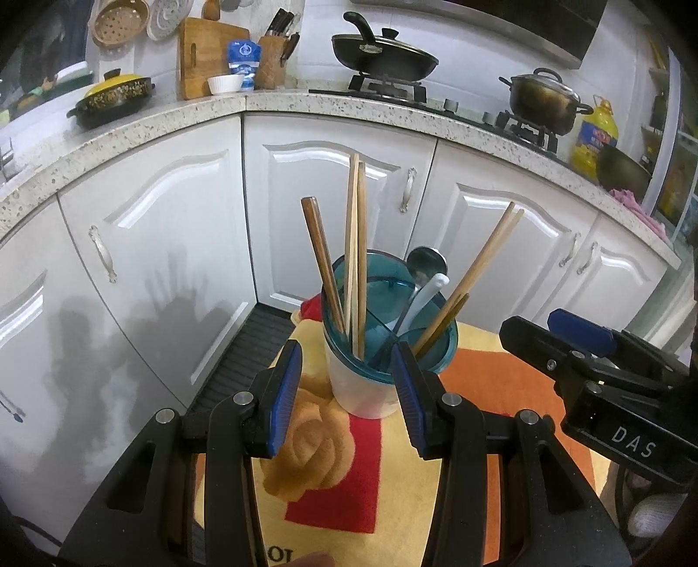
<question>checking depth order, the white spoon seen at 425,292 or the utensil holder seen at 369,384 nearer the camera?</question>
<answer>Looks like the utensil holder.</answer>
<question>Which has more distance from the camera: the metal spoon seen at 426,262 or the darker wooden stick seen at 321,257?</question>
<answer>the metal spoon</answer>
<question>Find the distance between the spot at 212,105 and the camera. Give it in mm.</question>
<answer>Roughly 385 millimetres from the viewpoint.</answer>
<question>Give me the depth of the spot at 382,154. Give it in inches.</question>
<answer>Depth: 20.2 inches.</answer>
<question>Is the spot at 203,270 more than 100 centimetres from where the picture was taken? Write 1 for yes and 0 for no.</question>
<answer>0</answer>
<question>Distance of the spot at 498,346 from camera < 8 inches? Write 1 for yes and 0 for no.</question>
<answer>0</answer>
